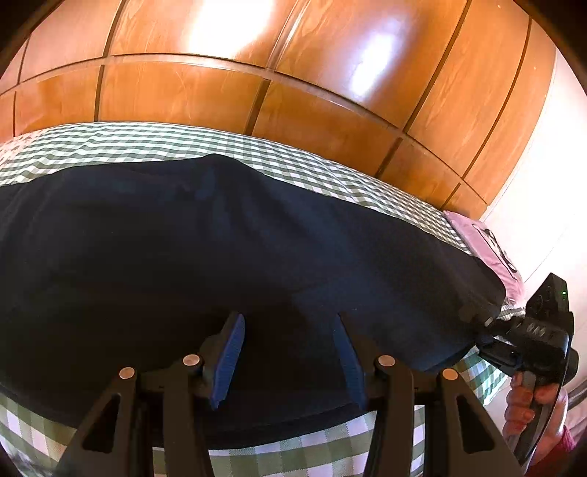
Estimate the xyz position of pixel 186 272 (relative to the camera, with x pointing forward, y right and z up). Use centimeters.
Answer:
(14.4, -7.1, -1.2)

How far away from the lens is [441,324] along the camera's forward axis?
0.628 ft

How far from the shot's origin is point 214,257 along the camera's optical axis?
16.2 cm

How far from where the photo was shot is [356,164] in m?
0.569

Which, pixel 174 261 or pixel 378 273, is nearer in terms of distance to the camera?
pixel 174 261

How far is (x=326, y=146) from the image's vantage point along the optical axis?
1.692 ft

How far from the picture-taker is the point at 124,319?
0.339 feet

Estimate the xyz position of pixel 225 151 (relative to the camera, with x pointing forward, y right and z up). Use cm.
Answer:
(32.3, -10.4, 16.4)

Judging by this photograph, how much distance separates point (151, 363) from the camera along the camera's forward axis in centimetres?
9.4

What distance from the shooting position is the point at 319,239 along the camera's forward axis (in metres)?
0.217

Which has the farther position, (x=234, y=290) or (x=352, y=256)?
(x=352, y=256)

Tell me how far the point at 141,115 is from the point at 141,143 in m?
0.190

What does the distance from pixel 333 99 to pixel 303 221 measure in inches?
15.64

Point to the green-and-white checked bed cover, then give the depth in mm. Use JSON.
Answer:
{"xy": [147, 143], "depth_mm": 272}

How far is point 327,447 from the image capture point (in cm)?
11.0

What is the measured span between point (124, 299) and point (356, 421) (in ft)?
0.593

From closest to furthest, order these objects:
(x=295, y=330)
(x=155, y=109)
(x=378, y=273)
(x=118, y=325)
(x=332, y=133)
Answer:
1. (x=118, y=325)
2. (x=295, y=330)
3. (x=378, y=273)
4. (x=155, y=109)
5. (x=332, y=133)

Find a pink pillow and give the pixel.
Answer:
(488, 237)

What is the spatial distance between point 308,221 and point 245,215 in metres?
0.064
